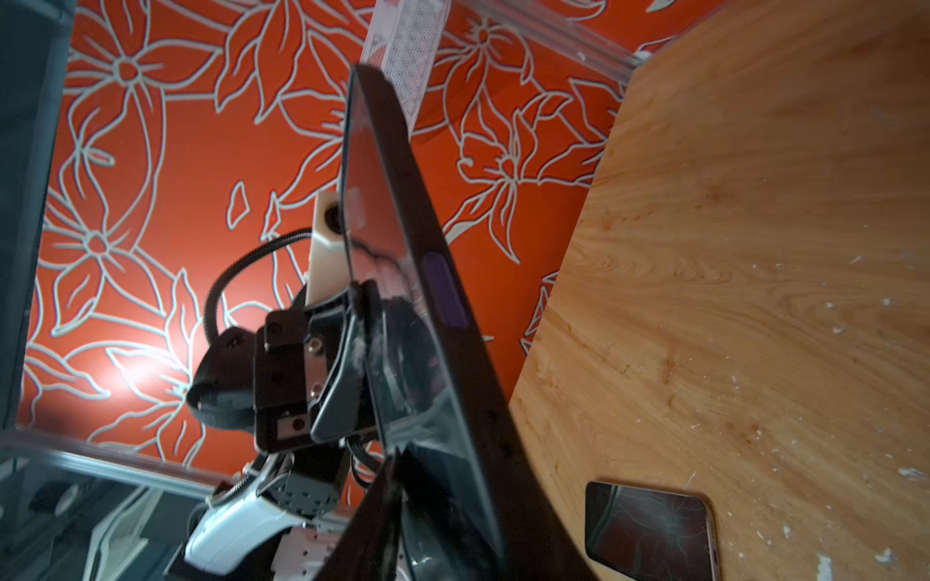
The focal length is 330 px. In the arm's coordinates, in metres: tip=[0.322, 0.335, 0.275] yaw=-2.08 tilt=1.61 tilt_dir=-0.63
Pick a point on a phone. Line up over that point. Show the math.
Phone: at (647, 529)
Where the gripper would land: (451, 467)
Offset right in the image ≈ -0.144 m (as if seen from straight overhead; perspective puts the point's pixel right of the landing spot)
Offset up in the image ≈ 0.137 m (as if seen from straight overhead; perspective puts the point's pixel below the landing spot)
Image right, in the arm's axes = (cos(yaw), sin(yaw)) = (cos(-2.08), sin(-2.08)) = (-0.487, -0.873)
Image up, in the arm's axes = (-sin(yaw), cos(yaw)) = (0.873, -0.487)
Move = offset right × image right + offset up × image up = -0.144 × (-0.487, -0.873) + 0.137 × (0.873, -0.487) = (0.190, 0.059) m
Target = tip + move = (0.322, 0.335) + (0.190, 0.059) = (0.512, 0.394) m
Length of the move = √(0.190² + 0.059²) = 0.199 m
Lined up before the move (within 0.02 m)? 0.199 ≥ 0.02, so no
